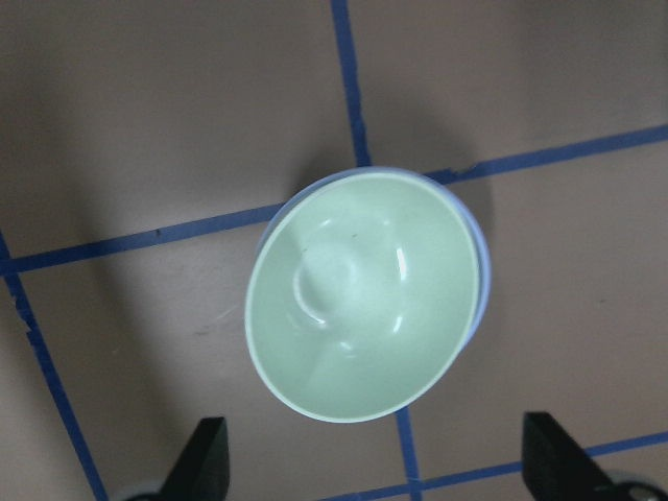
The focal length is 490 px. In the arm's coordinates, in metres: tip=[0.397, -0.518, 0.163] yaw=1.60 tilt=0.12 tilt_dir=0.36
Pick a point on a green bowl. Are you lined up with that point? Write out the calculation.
Green bowl: at (365, 302)
Going straight down, the gripper lands at: (344, 285)
Error right in the image ~ 0.014 m
Error up in the image ~ -0.013 m
Image right, in the arm's axes = (cos(yaw), sin(yaw)) = (cos(1.60), sin(1.60)) = (-0.029, 1.000)
Image up, in the arm's axes = (-sin(yaw), cos(yaw)) = (-1.000, -0.029)
Move = error right * image right + error up * image up = 0.014 * (-0.029, 1.000) + (-0.013) * (-1.000, -0.029) = (0.013, 0.014) m
New position = tip + move = (0.397, -0.518) + (0.013, 0.014) = (0.410, -0.504) m
Distance to move = sqrt(0.013**2 + 0.014**2) = 0.019 m
Lined up (within 0.02 m)? 0.019 < 0.02, so yes
